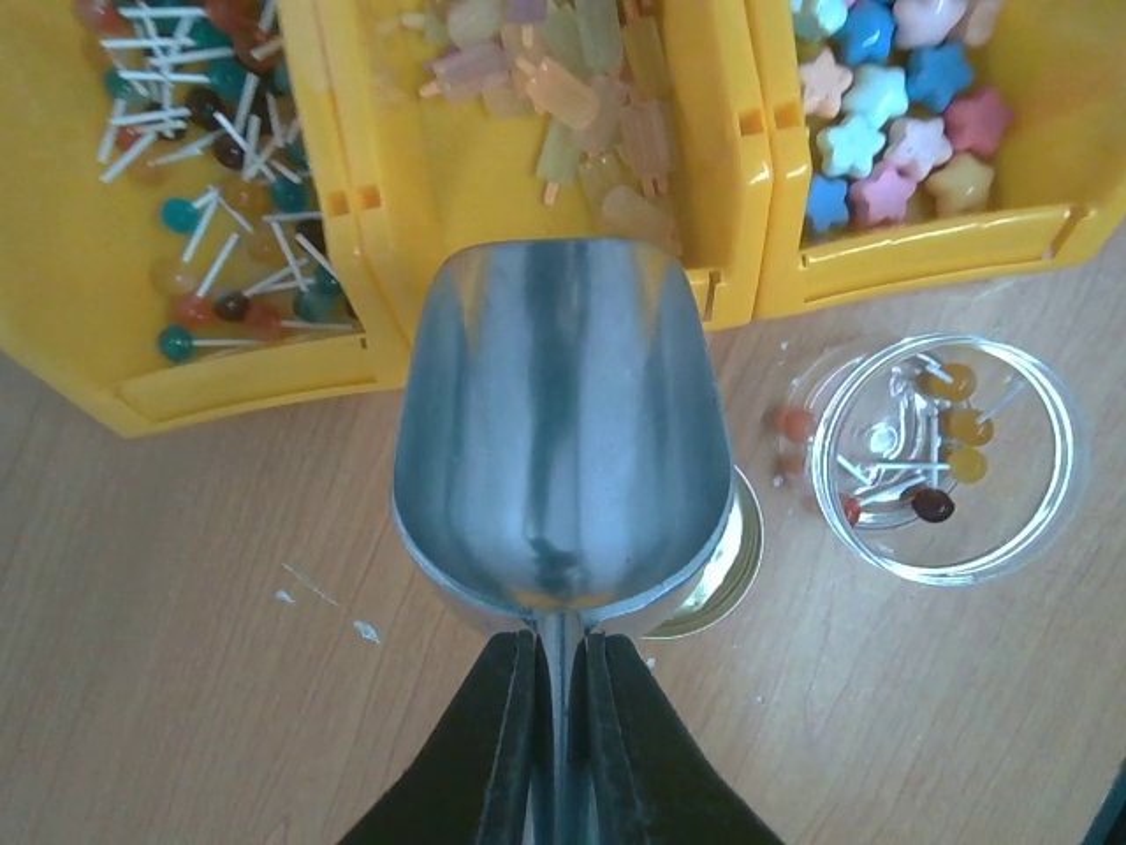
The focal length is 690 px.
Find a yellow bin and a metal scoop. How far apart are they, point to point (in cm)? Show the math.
Yellow bin: pixel (1052, 57), depth ≈ 22.0 cm
Metal scoop: pixel (565, 492), depth ≈ 10.7 cm
Offset across the image ≈ 20.5 cm
Depth offset = 22.0 − 10.7 = 11.3 cm
Distance = √(offset across the image² + depth offset²) = √(20.5² + 11.3²) = 23.4 cm
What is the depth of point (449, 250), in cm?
27.5
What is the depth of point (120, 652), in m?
0.302
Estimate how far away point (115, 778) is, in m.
0.309
